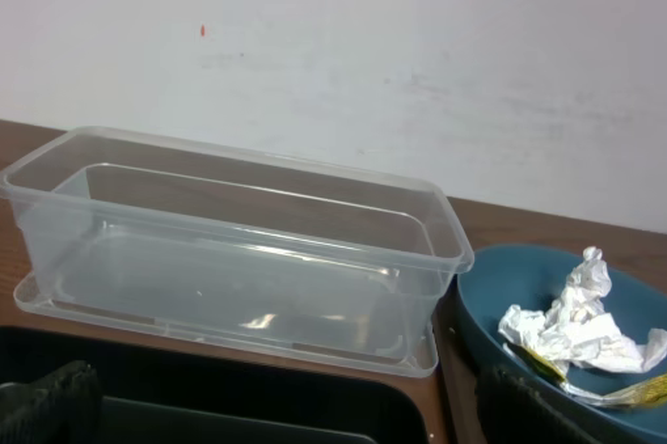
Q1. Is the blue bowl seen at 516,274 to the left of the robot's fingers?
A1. No

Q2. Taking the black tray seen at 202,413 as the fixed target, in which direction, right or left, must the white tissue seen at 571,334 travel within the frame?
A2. Left

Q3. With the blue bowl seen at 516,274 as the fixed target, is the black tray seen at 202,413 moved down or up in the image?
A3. Up

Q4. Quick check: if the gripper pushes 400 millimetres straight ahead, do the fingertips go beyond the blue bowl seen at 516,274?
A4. Yes

